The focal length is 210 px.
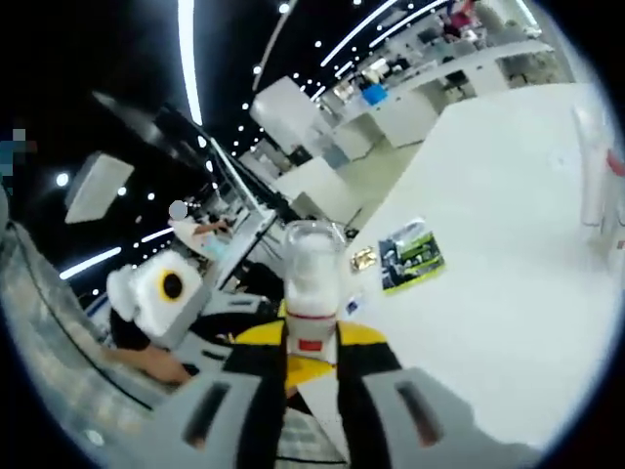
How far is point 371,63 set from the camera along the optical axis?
365.3cm

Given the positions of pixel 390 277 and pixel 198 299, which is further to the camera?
pixel 390 277

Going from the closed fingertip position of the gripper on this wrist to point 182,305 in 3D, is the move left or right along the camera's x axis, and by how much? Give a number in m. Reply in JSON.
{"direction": "left", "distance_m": 0.122}

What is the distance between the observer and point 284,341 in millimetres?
99

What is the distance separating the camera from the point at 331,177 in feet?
6.55

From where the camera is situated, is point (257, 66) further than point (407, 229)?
Yes

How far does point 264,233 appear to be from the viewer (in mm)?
489

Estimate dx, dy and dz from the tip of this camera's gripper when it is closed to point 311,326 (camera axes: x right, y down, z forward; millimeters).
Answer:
(-12, -5, -26)

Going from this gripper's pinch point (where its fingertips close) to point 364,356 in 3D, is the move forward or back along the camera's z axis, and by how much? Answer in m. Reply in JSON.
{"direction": "back", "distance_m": 0.049}

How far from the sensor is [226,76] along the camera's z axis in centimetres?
249.7

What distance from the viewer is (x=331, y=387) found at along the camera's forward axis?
250 millimetres

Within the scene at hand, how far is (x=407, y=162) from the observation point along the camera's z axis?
7.184 feet

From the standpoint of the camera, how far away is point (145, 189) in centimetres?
299.2

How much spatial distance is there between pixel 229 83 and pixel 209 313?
405.6cm

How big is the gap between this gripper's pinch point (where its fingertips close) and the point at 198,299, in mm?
121

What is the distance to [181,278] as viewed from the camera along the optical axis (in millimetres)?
146

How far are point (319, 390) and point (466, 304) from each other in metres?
0.26

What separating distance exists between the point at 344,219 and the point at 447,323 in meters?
1.91

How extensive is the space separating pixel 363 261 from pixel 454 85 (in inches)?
124.96

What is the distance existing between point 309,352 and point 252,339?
1.51 inches

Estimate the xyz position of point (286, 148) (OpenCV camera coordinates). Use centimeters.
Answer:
(-61.6, -202.4, 456.7)

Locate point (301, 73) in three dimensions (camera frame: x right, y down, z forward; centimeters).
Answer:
(-30.0, -427.8, 427.8)

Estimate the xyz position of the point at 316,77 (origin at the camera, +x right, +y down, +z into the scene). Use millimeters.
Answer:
(121, -4234, 4411)

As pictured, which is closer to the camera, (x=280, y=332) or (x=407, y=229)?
(x=280, y=332)

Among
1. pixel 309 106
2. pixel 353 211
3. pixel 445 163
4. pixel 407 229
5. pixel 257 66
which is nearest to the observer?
pixel 407 229

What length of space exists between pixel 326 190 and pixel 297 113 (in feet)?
9.66

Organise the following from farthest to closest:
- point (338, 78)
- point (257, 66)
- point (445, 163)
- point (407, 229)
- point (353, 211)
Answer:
point (338, 78) > point (257, 66) > point (353, 211) > point (445, 163) > point (407, 229)
